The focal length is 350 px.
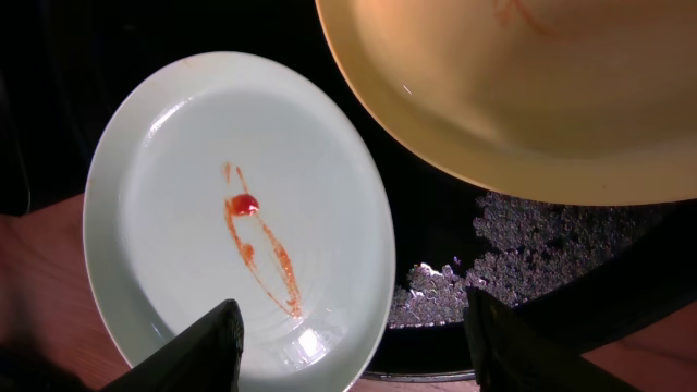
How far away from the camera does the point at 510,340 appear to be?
0.070m

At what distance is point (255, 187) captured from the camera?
0.178m

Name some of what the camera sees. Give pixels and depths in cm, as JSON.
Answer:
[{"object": "yellow plate", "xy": [523, 88], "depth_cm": 12.9}, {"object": "round tray", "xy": [512, 240], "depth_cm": 14.5}]

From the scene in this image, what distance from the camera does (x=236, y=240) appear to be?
188mm

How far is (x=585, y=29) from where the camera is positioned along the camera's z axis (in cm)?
11.8

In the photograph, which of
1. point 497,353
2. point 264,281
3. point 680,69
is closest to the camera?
point 497,353

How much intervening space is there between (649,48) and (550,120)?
33mm

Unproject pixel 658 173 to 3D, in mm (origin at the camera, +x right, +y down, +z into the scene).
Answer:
(95, -6, 107)

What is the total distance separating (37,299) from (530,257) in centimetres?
43.5

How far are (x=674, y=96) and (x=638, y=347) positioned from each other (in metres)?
0.095

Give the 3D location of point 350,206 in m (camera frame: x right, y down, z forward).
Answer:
(0.002, 0.005, 0.158)

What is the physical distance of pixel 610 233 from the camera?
13.0 cm

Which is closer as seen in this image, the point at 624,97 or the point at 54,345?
the point at 624,97

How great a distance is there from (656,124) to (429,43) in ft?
0.263

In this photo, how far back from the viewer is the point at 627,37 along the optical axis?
0.371 feet

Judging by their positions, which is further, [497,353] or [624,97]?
[624,97]

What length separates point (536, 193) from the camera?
0.118 meters

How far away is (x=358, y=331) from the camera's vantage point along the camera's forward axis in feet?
0.531
